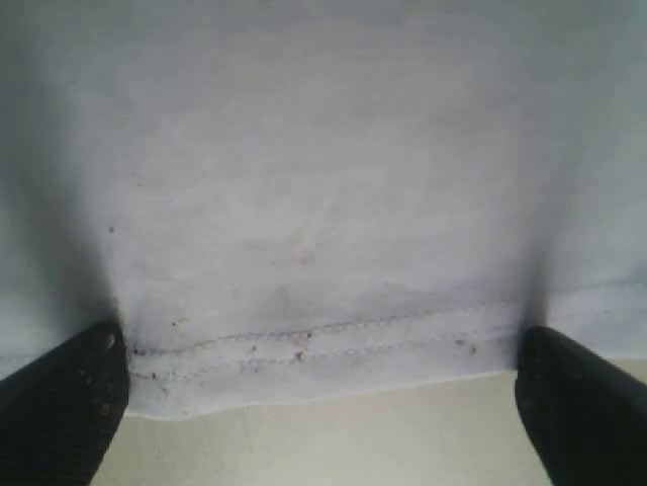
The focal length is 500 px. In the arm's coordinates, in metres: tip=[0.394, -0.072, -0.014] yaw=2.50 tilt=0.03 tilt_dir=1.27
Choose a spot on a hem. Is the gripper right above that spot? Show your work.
Hem: pixel (304, 349)
Spot straight below the gripper: (320, 357)
Error right in the picture ~ -0.003 m
Error up in the picture ~ 0.001 m
Picture right, in the arm's axes = (cos(yaw), sin(yaw)) = (cos(2.50), sin(2.50)) = (-0.801, 0.598)
Picture up, in the arm's axes = (-sin(yaw), cos(yaw)) = (-0.598, -0.801)
Move = error right * picture right + error up * picture up = -0.003 * (-0.801, 0.598) + 0.001 * (-0.598, -0.801) = (0.002, -0.003) m
New position = tip + move = (0.394, -0.072) + (0.002, -0.003) = (0.396, -0.075) m
Distance to move = sqrt(0.002**2 + (-0.003)**2) = 0.004 m
Lined up (within 0.02 m)? 0.004 < 0.02, so yes
